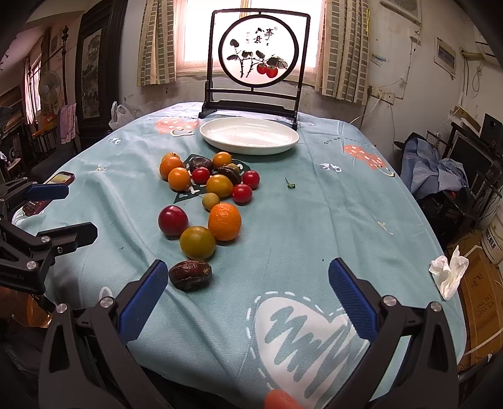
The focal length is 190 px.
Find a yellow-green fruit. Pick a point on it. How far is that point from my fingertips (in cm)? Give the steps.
Where the fingertips would meet: at (250, 258), depth ≈ 12.9 cm
Yellow-green fruit: at (197, 242), depth ≈ 19.3 cm
Forward = object depth - fingertip depth = 19.3 - 12.9 = 6.4 cm
Right of the fingertips ≈ -5.4 cm
Down from the fingertips ≈ 0.2 cm
Straight-line distance = √(forward² + right² + down²) = √(6.4² + (-5.4)² + 0.2²) = 8.4 cm
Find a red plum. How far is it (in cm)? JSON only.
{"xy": [173, 220], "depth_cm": 21.7}
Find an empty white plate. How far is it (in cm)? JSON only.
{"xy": [248, 135], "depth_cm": 50.4}
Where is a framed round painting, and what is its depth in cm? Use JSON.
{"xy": [254, 63], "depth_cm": 55.1}
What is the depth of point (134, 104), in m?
1.316
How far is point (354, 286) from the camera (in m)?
0.078
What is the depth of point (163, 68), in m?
1.017
